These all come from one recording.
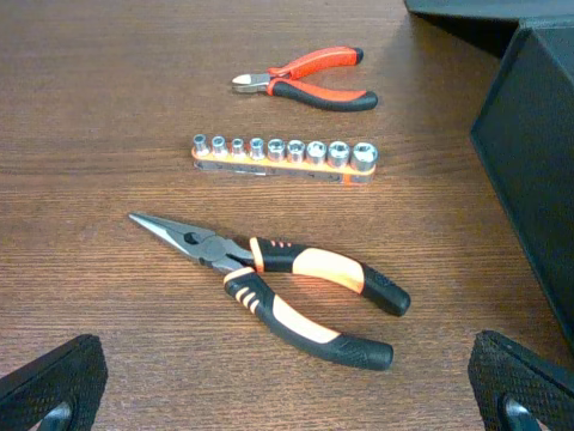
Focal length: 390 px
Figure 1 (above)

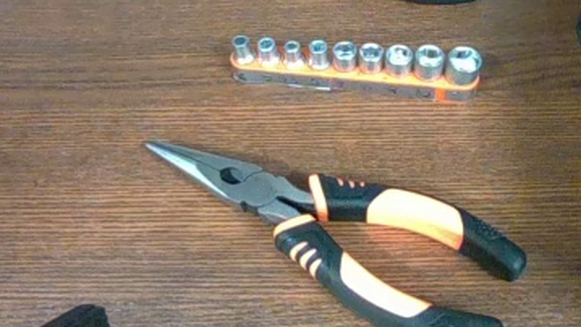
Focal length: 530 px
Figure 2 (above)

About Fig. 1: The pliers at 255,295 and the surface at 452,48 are 11.2 inches apart.
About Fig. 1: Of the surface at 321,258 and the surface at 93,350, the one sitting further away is the surface at 321,258.
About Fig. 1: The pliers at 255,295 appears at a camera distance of 7.8 inches.
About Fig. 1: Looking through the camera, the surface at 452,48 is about 13.3 inches away.
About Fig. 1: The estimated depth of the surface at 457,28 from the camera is 13.9 inches.
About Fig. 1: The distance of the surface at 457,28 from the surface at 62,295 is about 15.0 inches.
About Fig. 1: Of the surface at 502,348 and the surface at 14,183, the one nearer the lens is the surface at 502,348.
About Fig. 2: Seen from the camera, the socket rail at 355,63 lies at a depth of 9.9 inches.
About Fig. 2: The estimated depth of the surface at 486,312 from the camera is 7.7 inches.
